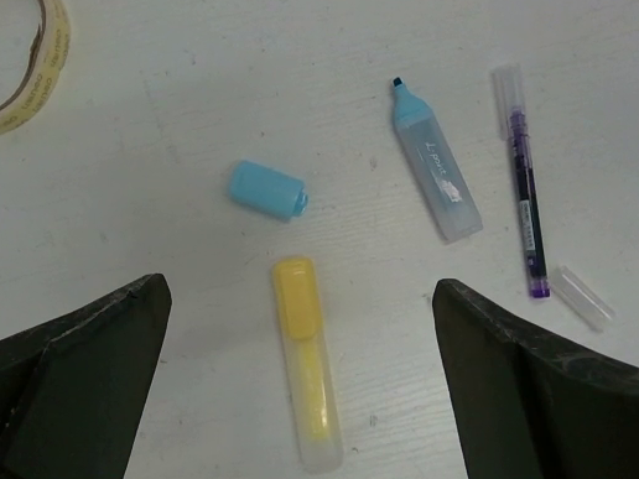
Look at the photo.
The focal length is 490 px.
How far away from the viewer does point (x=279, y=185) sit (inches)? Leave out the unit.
10.8
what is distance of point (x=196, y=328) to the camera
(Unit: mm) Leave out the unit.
284
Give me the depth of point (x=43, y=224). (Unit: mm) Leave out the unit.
287
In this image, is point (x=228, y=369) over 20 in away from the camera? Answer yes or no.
No.
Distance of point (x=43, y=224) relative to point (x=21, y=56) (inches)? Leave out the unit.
4.2
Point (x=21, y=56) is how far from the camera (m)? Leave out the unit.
0.295
